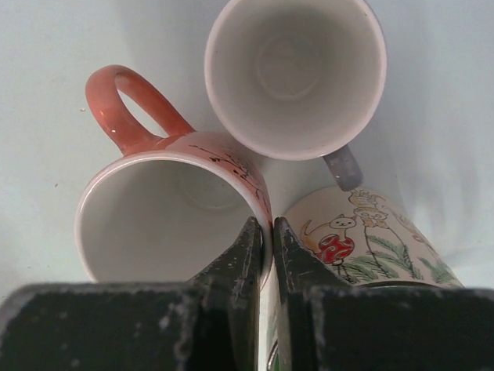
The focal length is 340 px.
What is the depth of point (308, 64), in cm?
20.0
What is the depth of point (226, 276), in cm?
8.3
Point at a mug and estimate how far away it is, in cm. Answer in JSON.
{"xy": [296, 61], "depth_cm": 20.1}
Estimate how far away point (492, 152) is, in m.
0.22
